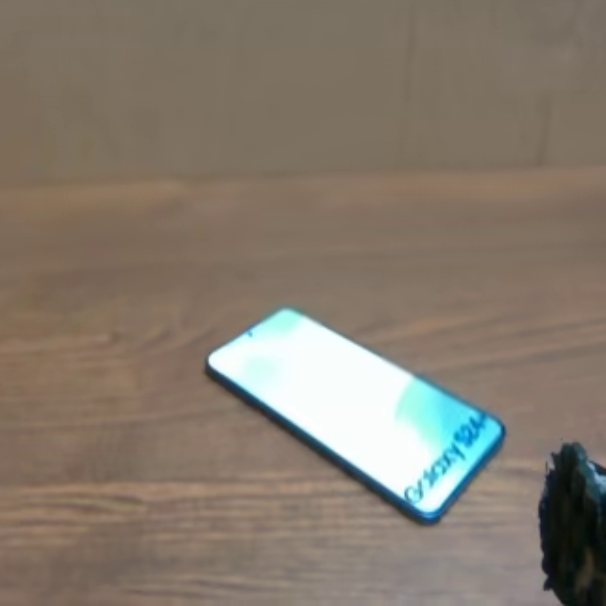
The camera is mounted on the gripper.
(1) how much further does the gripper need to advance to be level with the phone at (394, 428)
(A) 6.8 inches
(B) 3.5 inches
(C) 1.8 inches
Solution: (A) 6.8 inches
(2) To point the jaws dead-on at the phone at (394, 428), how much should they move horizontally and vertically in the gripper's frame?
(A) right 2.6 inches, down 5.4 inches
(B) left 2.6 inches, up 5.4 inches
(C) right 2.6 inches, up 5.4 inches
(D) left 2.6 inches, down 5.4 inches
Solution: (A) right 2.6 inches, down 5.4 inches
